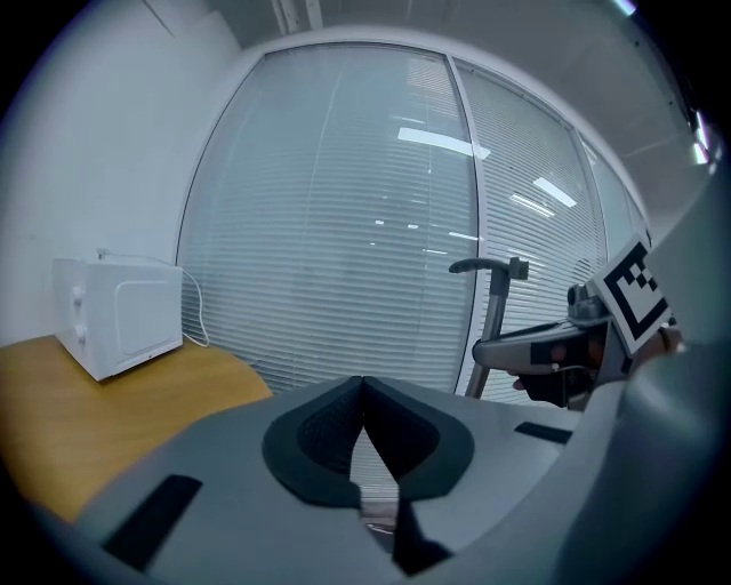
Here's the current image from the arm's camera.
Report the point-to-point distance between point (225, 240) and point (323, 346). (in cm)
=> 43.8
How far does point (498, 157) lie from the point of view of this shot (cm)?
=> 41.9
Find the distance between point (378, 285) and the camera. (in cm)
=> 44.2
Tell me the distance between the camera and point (323, 346). (in cm)
=> 44.9
Is point (233, 200) in excess of 30 cm from the lens? True or false?
=> true
Estimate how far point (422, 194) lies from point (378, 285) in the physical scene. (in cm)
=> 28.7
how far between point (233, 200) and point (498, 157)
(in cm)
=> 90.9
What's the depth to point (225, 240) (cm)?
=> 43.2
